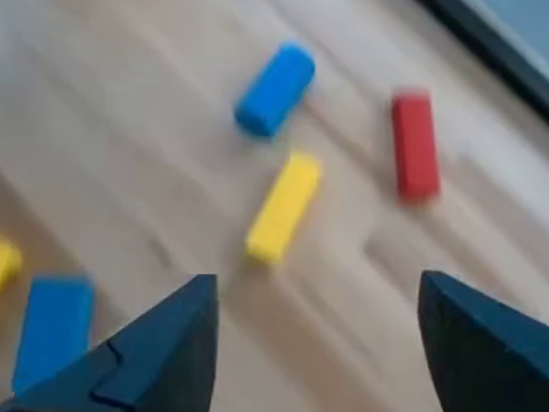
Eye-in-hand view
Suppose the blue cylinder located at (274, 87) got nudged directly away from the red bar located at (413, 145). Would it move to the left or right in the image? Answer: left
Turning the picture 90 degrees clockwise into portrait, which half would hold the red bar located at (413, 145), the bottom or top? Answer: bottom
